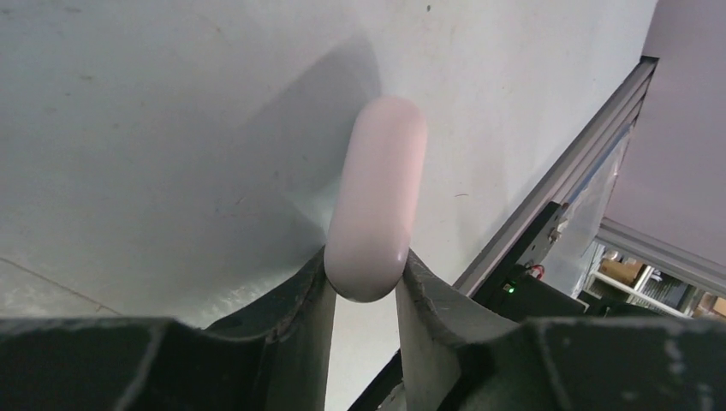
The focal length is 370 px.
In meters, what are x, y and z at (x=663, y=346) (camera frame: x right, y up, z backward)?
(0.027, -0.013, -0.033)

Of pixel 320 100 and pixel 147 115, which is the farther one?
pixel 320 100

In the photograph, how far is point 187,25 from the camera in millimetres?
82

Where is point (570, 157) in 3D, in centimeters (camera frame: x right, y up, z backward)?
(19.2, 4.5, -34.2)

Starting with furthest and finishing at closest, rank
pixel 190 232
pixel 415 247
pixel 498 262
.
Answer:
pixel 498 262 → pixel 415 247 → pixel 190 232

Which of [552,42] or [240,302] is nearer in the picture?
[240,302]

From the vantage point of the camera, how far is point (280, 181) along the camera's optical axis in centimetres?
11.9

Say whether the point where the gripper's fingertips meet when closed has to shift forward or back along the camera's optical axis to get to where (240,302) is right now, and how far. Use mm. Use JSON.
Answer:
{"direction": "back", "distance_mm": 20}

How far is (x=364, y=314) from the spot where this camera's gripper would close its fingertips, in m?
0.06

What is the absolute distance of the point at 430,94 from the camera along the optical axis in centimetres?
15.4

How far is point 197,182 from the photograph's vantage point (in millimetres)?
100

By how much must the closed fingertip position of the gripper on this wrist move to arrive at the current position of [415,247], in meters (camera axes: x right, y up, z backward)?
(0.030, -0.005, -0.053)

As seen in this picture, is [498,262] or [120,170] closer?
[120,170]

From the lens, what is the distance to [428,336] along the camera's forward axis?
0.08 metres

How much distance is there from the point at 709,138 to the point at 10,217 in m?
0.58

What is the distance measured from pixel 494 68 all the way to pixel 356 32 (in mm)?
95

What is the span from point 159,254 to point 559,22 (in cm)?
23.3

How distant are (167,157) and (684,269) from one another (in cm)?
69.1

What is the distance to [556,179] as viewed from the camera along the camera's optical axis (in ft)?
1.07

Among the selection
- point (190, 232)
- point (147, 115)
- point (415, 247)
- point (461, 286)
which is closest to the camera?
point (147, 115)

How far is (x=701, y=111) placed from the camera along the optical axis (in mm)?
406

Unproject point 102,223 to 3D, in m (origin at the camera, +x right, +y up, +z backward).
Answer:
(-0.063, -0.004, -0.087)

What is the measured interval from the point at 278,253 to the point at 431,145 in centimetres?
8.6

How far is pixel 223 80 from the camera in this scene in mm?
93

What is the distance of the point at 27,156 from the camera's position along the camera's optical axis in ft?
0.24

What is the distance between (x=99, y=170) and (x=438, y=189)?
0.15 metres

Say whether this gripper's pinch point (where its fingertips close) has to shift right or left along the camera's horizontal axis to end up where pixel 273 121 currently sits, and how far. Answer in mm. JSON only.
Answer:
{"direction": "left", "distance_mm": 25}
